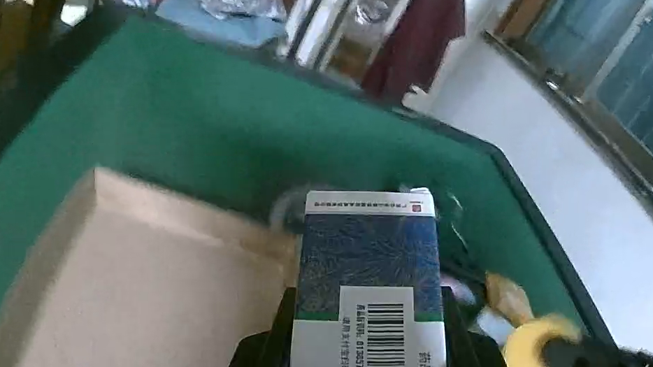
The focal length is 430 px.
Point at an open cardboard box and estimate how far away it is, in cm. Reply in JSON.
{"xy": [138, 293], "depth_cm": 28.9}
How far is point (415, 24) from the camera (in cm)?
127.6
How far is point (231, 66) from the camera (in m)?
0.64
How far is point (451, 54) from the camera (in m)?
2.06
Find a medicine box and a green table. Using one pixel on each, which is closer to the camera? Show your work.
Medicine box: at (369, 349), depth ≈ 9.4 cm
Green table: at (194, 133), depth ≈ 47.6 cm
Compare the depths: 9.4 < 47.6
Closer to the camera: medicine box
